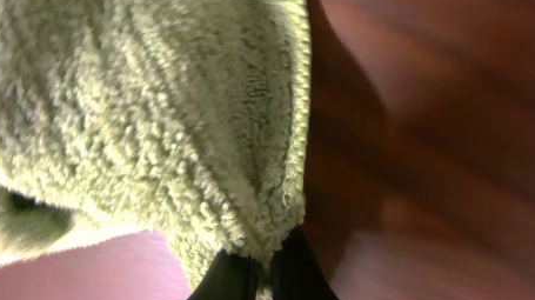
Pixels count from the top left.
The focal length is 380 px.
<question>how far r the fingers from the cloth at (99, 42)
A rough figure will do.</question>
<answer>Roughly 3 inches.</answer>
